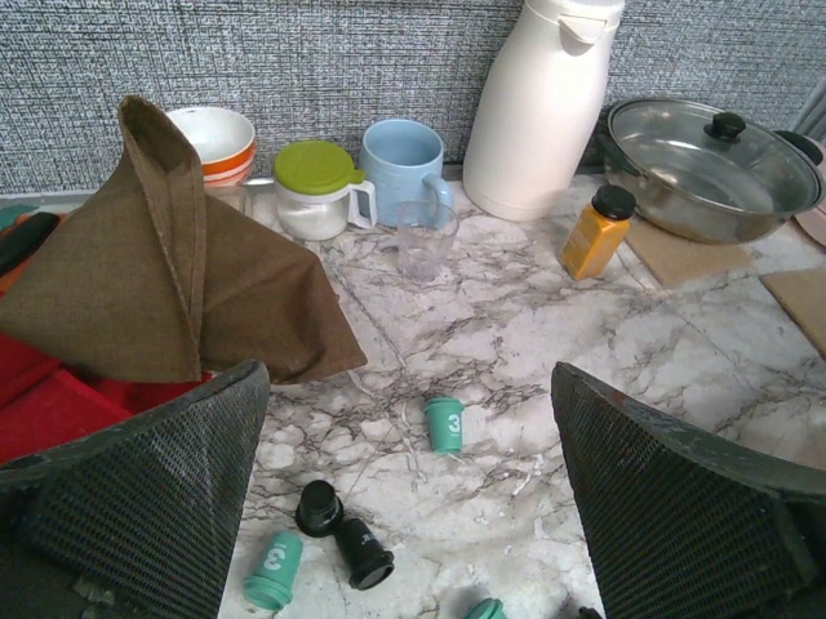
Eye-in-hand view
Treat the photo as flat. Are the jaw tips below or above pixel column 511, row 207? In the photo, the jaw tips are below pixel column 511, row 207.
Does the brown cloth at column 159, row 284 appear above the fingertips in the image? Yes.
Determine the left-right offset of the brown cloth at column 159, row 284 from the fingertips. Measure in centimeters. For the brown cloth at column 159, row 284: 20.7 cm left.
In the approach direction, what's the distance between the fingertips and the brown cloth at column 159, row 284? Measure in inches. Around 8.1 in to go.
